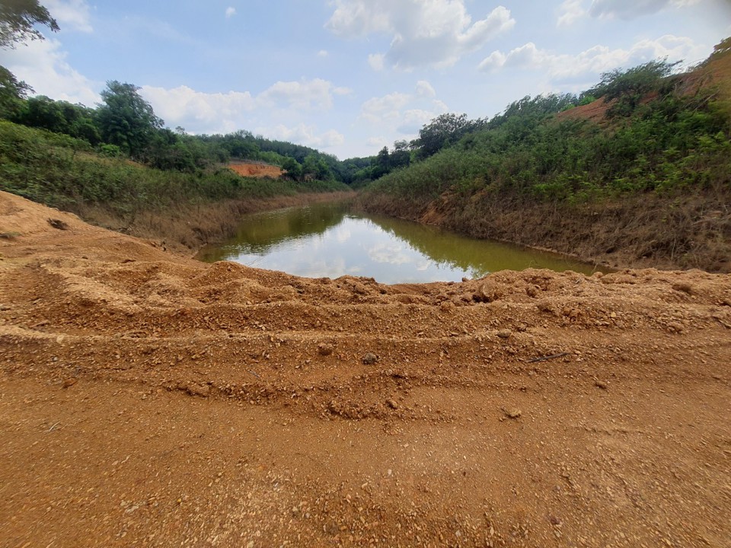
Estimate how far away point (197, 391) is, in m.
2.234
